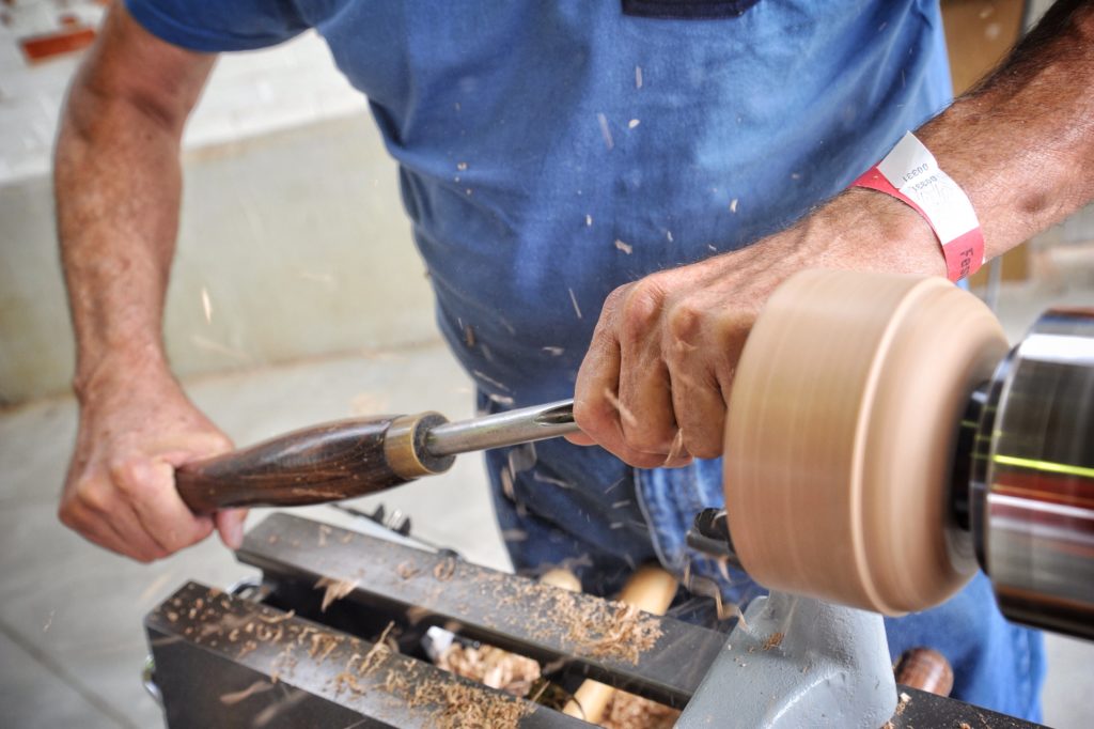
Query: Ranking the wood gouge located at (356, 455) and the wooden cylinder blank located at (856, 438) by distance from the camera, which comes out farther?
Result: I'd go with the wood gouge.
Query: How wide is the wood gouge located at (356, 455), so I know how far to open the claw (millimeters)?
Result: roughly 46 millimeters
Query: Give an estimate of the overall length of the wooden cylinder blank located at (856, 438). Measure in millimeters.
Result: I'd put the wooden cylinder blank located at (856, 438) at 135 millimeters.
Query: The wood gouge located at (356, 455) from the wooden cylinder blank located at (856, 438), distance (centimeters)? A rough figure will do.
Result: 36 centimeters
